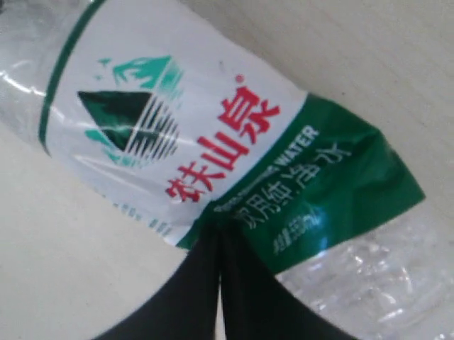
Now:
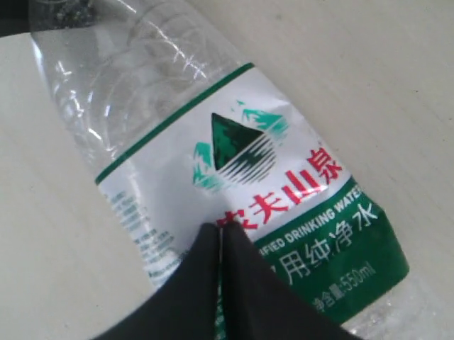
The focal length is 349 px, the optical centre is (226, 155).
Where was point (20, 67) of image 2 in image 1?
out of view
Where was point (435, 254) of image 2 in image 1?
out of view
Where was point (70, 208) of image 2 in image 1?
[26, 200]
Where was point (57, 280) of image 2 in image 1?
[35, 278]
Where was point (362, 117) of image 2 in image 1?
[380, 26]
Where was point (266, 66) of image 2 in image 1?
out of view
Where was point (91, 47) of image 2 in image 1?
out of view
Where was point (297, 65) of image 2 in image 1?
out of view
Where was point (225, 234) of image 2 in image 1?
on the gripper
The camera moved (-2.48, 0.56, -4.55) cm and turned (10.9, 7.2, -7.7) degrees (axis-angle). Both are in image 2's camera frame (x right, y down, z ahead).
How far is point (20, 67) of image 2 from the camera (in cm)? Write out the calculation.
Match in image 1: out of view, so can't triangulate
Estimated depth: about 17.5 cm
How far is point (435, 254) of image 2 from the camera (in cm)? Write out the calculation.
Match in image 1: out of view, so can't triangulate
Estimated depth: about 13.2 cm
